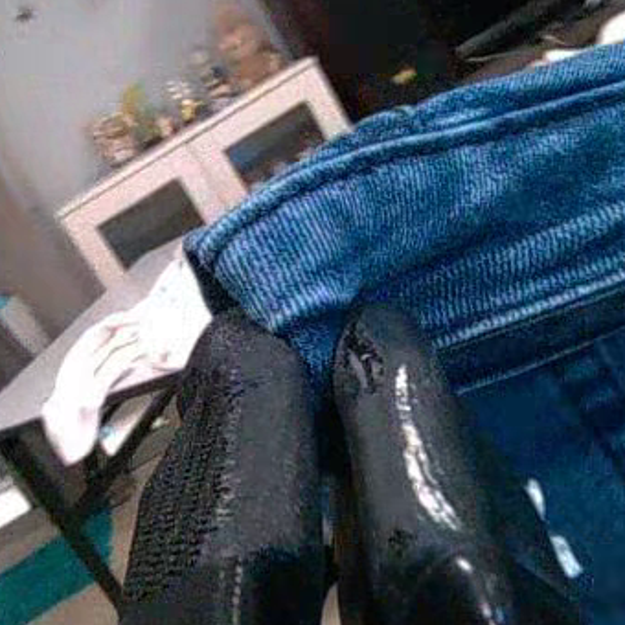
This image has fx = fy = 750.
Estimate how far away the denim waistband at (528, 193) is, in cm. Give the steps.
Actual size ~ 3.5 cm
Edges: (493, 82), (564, 306)
Apparent size = sqrt((564 - 493)**2 + (306 - 82)**2) = 235 px
Distance from the camera = focal length * actual size / apparent size = 750 * 3.5 / 235 = 11.2 cm
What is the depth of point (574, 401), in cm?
11.9
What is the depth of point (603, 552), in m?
0.120
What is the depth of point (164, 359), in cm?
88.9
